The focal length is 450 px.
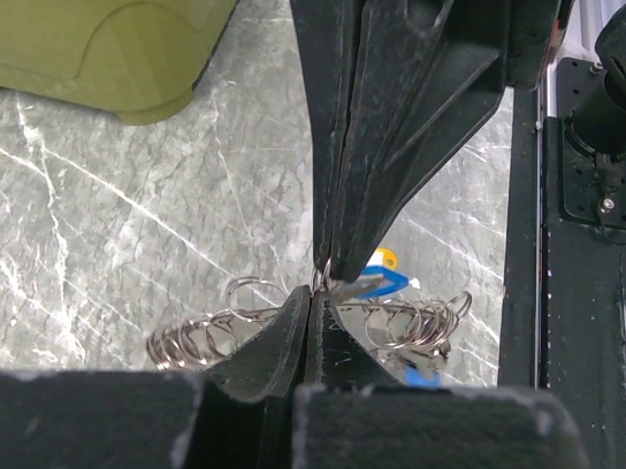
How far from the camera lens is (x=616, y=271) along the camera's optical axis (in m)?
0.37

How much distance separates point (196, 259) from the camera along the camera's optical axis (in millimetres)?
365

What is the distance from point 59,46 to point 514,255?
389mm

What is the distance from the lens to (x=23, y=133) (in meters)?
0.41

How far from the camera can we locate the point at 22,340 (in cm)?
33.2

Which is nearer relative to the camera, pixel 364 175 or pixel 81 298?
pixel 364 175

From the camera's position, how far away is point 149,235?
14.69 inches

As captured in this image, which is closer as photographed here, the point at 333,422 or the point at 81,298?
the point at 333,422

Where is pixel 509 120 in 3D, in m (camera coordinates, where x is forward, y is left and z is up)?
(0.443, -0.196, 0.114)

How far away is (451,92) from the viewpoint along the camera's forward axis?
12.3 cm

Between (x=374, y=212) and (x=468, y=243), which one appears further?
(x=468, y=243)

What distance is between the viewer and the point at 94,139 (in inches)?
16.29

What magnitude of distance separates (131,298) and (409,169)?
10.91 inches

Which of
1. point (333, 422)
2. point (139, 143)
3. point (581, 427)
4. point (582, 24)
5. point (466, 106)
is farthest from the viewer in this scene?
point (582, 24)

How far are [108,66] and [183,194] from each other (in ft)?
0.37

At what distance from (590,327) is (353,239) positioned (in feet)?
1.03

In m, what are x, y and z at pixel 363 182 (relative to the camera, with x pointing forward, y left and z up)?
(0.116, -0.013, 0.013)

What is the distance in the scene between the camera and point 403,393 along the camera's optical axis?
0.03m

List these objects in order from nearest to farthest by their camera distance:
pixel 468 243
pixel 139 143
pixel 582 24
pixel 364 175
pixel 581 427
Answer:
pixel 364 175 < pixel 581 427 < pixel 468 243 < pixel 139 143 < pixel 582 24

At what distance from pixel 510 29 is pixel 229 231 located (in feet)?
0.95

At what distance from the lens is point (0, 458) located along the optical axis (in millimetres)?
30

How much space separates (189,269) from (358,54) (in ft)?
0.94

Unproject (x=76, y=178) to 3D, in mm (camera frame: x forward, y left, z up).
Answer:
(395, 203, 48)
